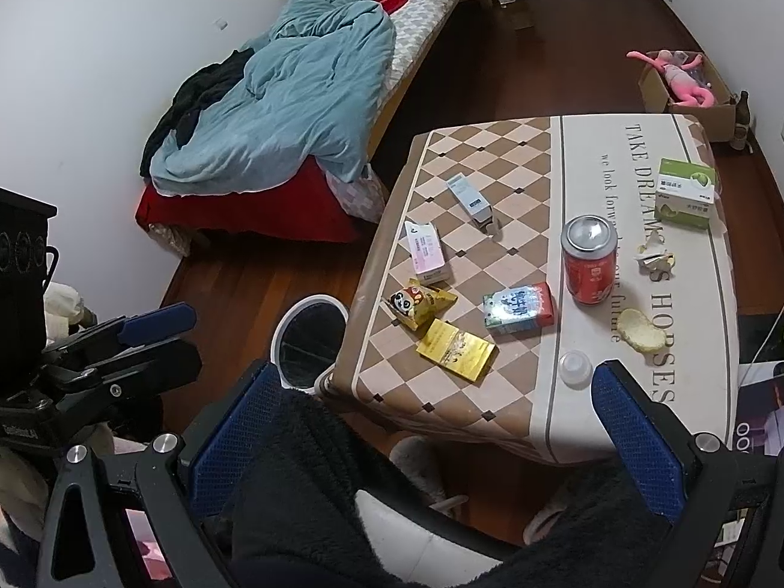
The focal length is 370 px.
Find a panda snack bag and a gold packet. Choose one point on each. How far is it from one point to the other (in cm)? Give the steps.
Panda snack bag: pixel (417, 302), depth ≈ 53.7 cm
Gold packet: pixel (456, 349), depth ≈ 51.8 cm
Gap in the image plane ≈ 8.5 cm
Depth gap = 53.7 - 51.8 = 1.9 cm
Distance = sqrt(gap in the image plane^2 + depth gap^2) = sqrt(8.5^2 + 1.9^2) = 8.7 cm
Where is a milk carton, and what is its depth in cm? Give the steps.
Pixel: (519, 308)
Edge pixels: (484, 317), (552, 305)
Size in pixels = sqrt((552 - 484)^2 + (317 - 305)^2) = 69 px
Real size ≈ 9.5 cm
Depth = focal length * real size / size in pixels = 370 * 9.5 / 69 = 50.9 cm
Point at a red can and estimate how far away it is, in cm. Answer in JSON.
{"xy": [588, 260], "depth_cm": 40.3}
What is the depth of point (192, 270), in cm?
190.9
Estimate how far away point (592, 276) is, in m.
0.425
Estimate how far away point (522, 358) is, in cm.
47.9
